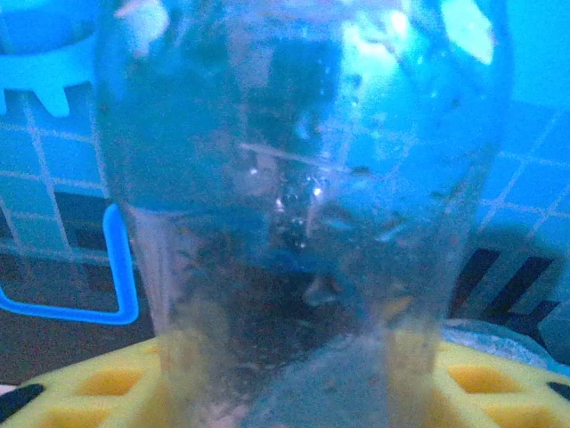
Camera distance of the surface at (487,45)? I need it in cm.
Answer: That's 17.4 centimeters.
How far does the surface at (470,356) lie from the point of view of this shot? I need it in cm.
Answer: Looks like 7.2 centimeters.
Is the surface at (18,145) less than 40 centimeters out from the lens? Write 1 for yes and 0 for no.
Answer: 1
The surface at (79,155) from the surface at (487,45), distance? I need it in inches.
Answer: The distance is about 9.5 inches.
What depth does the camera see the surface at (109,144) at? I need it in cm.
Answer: Roughly 21.3 centimeters from the viewpoint.
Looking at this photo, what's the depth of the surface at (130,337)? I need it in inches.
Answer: Approximately 13.3 inches.
